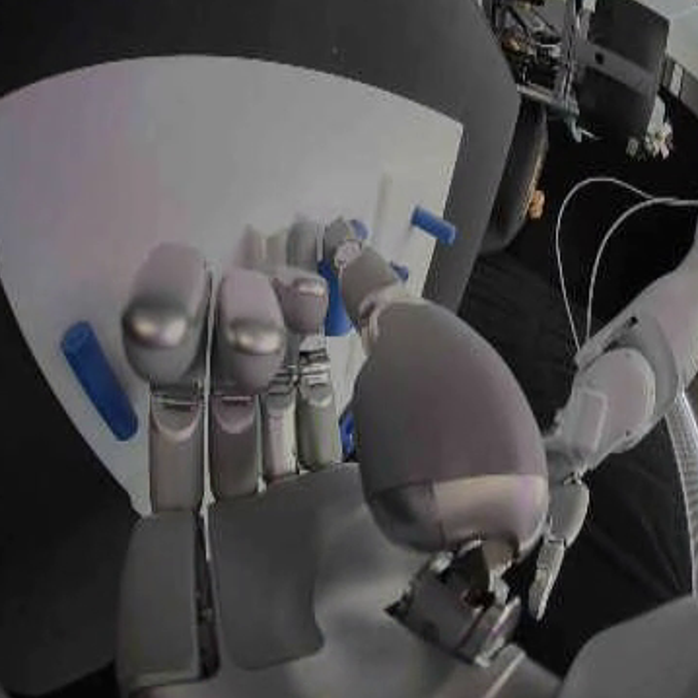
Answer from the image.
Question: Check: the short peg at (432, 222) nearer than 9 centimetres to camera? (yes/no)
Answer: No

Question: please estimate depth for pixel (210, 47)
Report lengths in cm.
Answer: 6.4 centimetres

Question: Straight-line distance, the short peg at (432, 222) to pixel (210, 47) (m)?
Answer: 0.203 metres

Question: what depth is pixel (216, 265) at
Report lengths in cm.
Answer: 11.4 centimetres

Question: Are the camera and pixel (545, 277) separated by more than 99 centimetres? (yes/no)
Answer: Yes

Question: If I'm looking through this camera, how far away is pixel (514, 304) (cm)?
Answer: 175.3 centimetres

